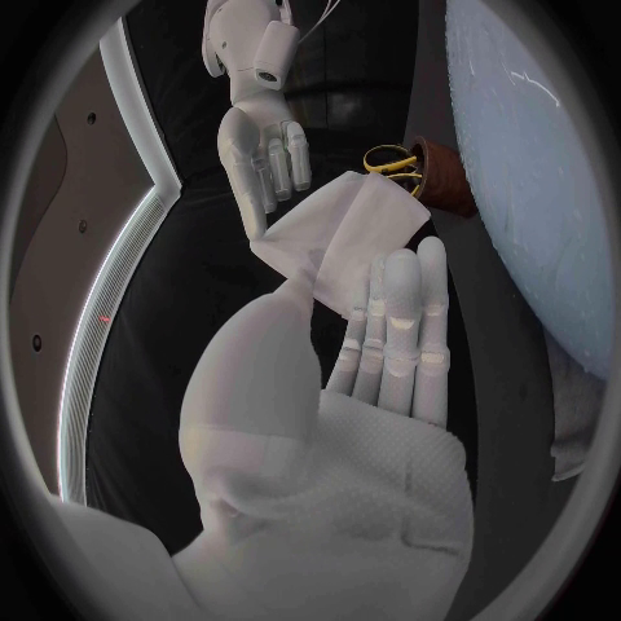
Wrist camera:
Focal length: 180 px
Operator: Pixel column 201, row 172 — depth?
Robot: About 1.028 metres.
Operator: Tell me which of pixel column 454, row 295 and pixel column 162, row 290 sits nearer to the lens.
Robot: Pixel column 454, row 295.
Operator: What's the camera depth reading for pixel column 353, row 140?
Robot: About 0.853 metres.
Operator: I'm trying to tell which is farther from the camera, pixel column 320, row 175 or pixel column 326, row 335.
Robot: Pixel column 320, row 175.
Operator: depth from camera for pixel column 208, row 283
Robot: About 0.717 metres.
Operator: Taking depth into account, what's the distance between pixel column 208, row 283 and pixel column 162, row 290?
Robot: About 0.343 metres.
